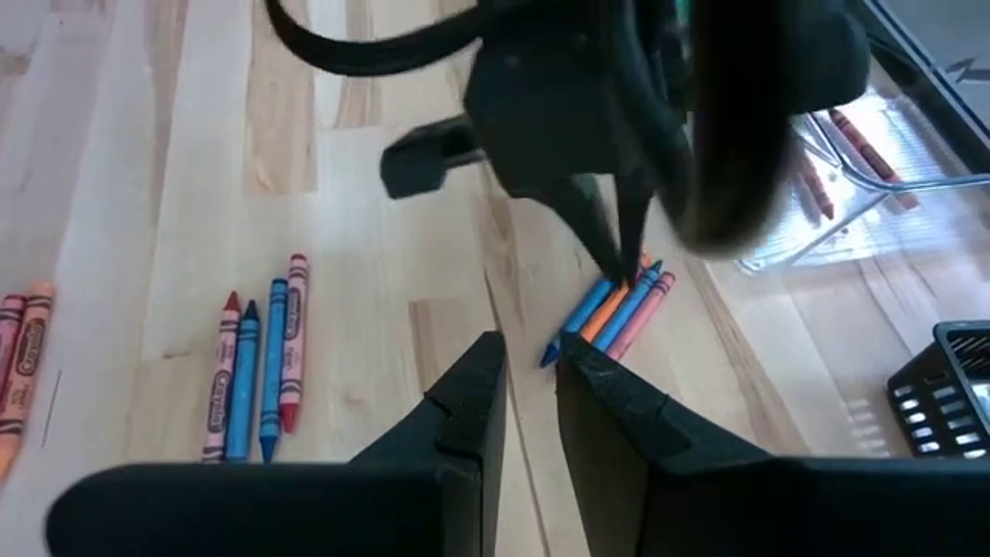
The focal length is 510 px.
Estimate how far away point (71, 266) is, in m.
0.261
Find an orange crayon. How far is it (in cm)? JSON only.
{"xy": [36, 319], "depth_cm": 24.2}
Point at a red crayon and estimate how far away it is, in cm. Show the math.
Pixel: (294, 358)
Opposite edges: (288, 430), (301, 254)
Size in pixels = sqrt((301 - 288)**2 + (430 - 254)**2) = 176 px
Actual size ~ 9.1 cm
Distance from the camera = focal length * actual size / size in pixels = 510 * 9.1 / 176 = 26.4 cm
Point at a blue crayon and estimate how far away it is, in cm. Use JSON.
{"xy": [245, 369], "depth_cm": 23.9}
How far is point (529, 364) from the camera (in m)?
0.260
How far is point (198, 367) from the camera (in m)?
0.243
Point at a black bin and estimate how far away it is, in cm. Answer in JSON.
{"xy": [939, 386], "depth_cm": 23.2}
